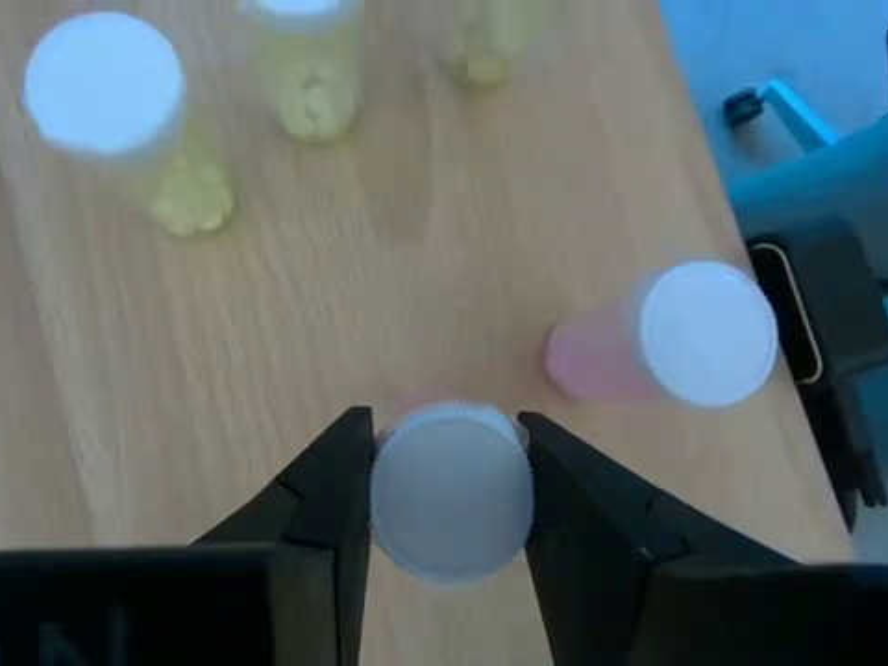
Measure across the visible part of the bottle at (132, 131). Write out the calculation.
Physical size ~ 2.4 cm
Edge pixels: (101, 174), (180, 66)
Size in the image = sqrt((180 - 101)**2 + (174 - 66)**2) = 134 px
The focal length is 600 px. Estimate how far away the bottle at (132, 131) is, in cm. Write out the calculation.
Depth = focal length * physical size / size in the image = 600 * 2.4 / 134 = 10.7 cm
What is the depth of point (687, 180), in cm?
17.7
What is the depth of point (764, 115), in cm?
115.9
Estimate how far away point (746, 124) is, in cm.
114.9
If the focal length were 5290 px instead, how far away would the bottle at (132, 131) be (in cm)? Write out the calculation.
Depth = focal length * physical size / size in the image = 5290 * 2.4 / 134 = 94.7 cm
